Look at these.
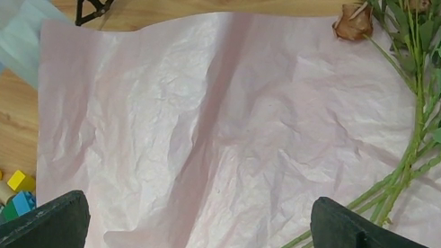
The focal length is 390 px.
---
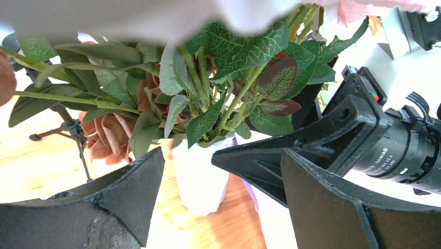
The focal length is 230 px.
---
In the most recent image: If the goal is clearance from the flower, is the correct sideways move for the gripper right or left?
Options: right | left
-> right
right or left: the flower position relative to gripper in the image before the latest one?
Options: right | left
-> right
